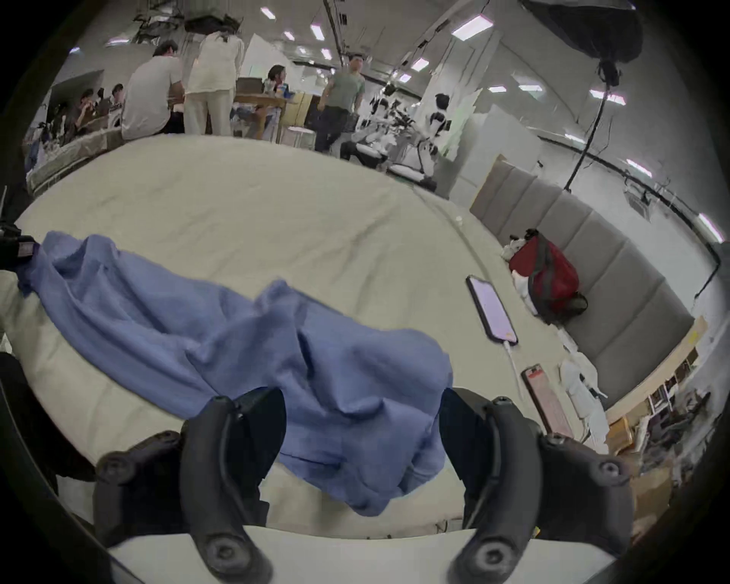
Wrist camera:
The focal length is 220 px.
### How far is the spot at (482,389) to the spot at (389,187)? Measure in inches.
28.9

### How far is the spot at (458,368) to the spot at (328,200)? Measure in inches.
16.3

### How far is the spot at (362,256) to the spot at (322,169)? Measure in inches.
19.9

### Depth of the spot at (322,169) from the viewer? Measure in inches.
25.8

### Please report the distance between the lens and the spot at (362,256). Measure in inches.
13.2

### Which is more close to camera, the spot at (499,323) or the spot at (328,200)?
spot at (499,323)

